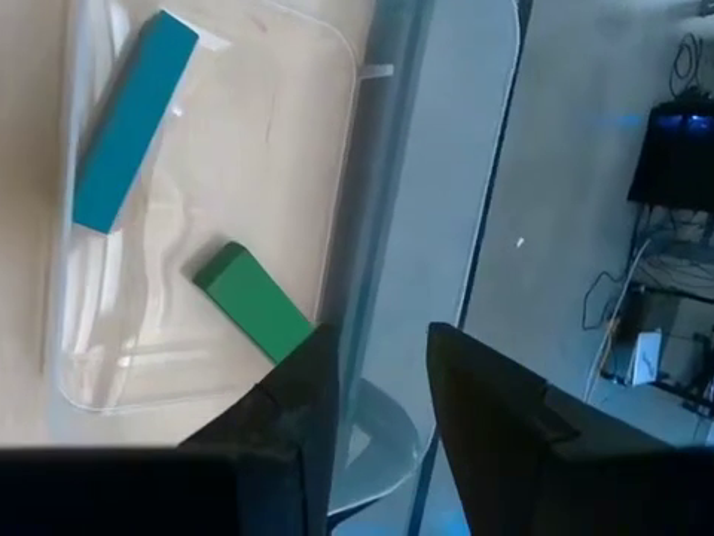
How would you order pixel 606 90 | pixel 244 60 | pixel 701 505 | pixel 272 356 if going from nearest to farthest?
pixel 701 505 < pixel 244 60 < pixel 272 356 < pixel 606 90

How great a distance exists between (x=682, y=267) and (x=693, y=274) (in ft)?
0.20

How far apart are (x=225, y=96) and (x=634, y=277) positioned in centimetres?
285.3

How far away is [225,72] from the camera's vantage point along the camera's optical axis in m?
0.19

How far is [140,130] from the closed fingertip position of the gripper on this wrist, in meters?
0.11

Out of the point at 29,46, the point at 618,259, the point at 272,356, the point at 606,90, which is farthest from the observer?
the point at 618,259

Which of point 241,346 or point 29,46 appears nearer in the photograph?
point 29,46

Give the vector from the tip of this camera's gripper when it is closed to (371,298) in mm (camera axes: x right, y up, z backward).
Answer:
(2, 3, -139)

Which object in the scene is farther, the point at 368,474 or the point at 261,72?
the point at 368,474

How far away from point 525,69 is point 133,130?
1809 millimetres

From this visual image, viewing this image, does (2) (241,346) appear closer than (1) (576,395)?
Yes

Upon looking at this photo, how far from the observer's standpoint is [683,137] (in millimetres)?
2235

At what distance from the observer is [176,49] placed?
0.504 ft

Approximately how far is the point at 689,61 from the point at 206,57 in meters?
3.00

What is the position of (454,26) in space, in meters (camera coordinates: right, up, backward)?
(0.045, 0.114, -0.229)

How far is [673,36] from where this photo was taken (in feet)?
7.57

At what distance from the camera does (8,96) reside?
151 millimetres

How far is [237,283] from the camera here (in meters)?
0.20

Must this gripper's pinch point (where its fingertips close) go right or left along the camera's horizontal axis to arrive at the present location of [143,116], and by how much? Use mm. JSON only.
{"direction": "left", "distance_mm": 74}

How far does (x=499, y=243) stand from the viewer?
1853 mm

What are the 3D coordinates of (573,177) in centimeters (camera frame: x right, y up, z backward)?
(90.7, 37.8, -207.0)

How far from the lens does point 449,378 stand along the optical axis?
0.278 ft

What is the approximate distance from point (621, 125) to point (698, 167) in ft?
1.24

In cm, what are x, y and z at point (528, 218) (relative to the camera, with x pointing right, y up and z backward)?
(67.2, 19.6, -193.0)

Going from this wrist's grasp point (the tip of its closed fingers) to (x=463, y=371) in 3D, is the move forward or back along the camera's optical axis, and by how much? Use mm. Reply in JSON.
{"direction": "back", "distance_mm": 30}

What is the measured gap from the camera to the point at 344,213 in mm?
241
